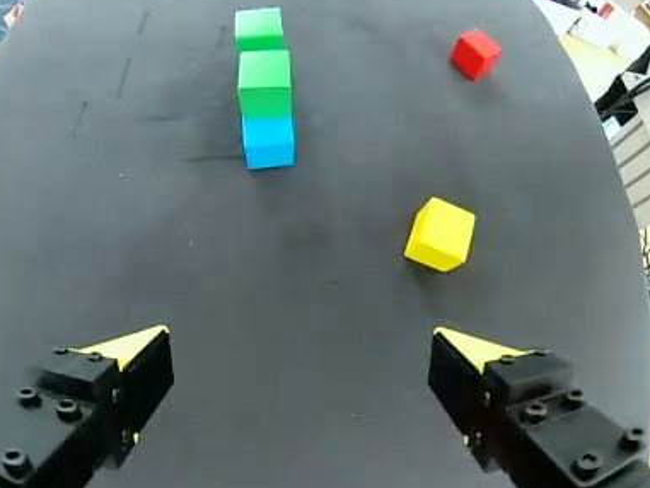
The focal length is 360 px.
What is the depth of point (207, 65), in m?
0.274
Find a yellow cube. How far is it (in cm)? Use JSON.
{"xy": [441, 238], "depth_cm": 19.2}
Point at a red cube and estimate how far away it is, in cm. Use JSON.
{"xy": [475, 57], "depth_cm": 25.8}
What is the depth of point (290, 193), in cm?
23.2
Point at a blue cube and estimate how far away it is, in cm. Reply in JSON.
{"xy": [266, 135], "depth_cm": 21.3}
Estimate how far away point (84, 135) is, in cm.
24.7
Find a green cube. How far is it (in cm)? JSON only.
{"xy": [261, 70], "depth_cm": 19.6}
